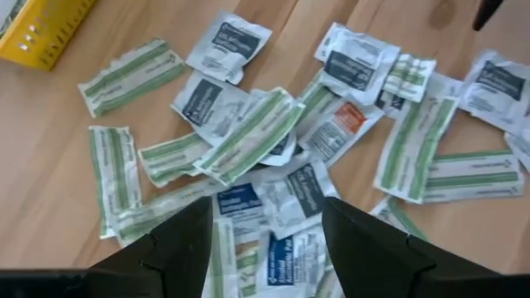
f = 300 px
Prompt: Please estimate how far the white square packet located at (x=233, y=40) lies ahead of the gripper tips along its pointing axis. Reply in plain English.
Response: 16.1 cm or so.

Prompt: To center the gripper on the white square packet located at (x=233, y=40), go left or right? Reply in plain English.
Response: Left, as far as I can tell.

Prompt: What's the left-right separation from the fingertips to the yellow bin located at (x=33, y=42)? Reply in plain English.
Response: Should be 16.0 cm to the left.

Prompt: Estimate the camera's range to the yellow bin located at (x=33, y=42). Reply in plain English.
Response: 21.0 cm or so.

Prompt: Which one, up or down in the camera frame, makes the tool point straight at the yellow bin located at (x=33, y=42)? Reply in plain English.
Response: Shift up, then it points at the yellow bin located at (x=33, y=42).

